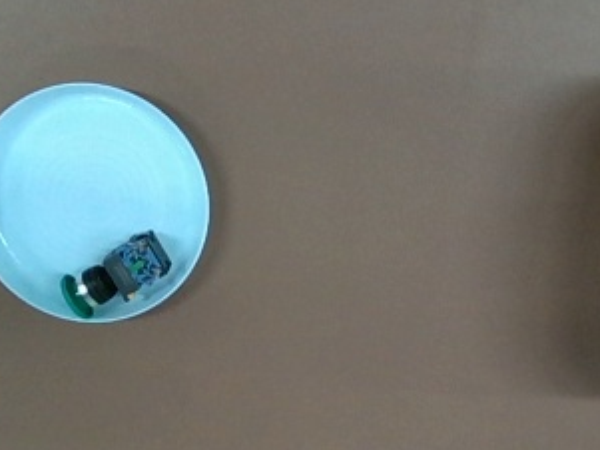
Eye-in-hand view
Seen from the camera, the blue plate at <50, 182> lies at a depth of 59.5 cm.
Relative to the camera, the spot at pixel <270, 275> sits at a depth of 61.1 cm.
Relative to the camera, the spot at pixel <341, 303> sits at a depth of 61.5 cm.
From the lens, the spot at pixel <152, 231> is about 60.1 cm away.
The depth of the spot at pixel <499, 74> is 57.6 cm.
